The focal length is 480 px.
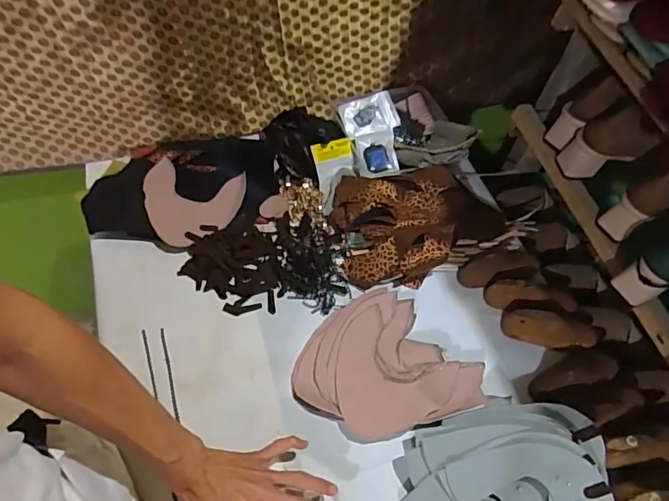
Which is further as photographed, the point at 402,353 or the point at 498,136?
the point at 498,136

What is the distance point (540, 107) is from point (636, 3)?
32.4cm

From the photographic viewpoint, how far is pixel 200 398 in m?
0.638

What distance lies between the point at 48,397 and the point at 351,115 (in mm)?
669

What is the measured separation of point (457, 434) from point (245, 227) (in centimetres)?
44.1

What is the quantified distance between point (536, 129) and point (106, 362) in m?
0.764

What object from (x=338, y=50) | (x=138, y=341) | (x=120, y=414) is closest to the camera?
(x=120, y=414)

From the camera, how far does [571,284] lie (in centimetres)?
86.0

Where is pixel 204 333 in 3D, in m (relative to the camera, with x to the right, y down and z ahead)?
(-0.189, 0.121, 0.685)

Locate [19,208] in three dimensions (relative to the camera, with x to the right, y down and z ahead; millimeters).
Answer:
(-686, -91, 1012)

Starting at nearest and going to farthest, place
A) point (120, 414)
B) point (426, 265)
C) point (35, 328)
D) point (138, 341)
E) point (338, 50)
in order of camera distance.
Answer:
point (35, 328)
point (120, 414)
point (138, 341)
point (426, 265)
point (338, 50)

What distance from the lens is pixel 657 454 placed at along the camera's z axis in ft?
2.058

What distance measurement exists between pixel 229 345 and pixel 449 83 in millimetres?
738

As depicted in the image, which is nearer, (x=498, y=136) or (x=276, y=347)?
(x=276, y=347)

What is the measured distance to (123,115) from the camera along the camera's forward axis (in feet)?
2.981

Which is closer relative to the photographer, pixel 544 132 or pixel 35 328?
pixel 35 328

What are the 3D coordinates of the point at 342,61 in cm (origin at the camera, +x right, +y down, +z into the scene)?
(1.6, -37.1, 93.8)

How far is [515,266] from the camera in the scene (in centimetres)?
76.7

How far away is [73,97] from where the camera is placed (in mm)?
853

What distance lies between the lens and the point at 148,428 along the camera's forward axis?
43.8cm

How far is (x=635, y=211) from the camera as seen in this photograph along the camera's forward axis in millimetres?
651

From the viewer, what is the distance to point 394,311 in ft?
2.359

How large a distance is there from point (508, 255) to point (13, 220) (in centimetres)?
102.0
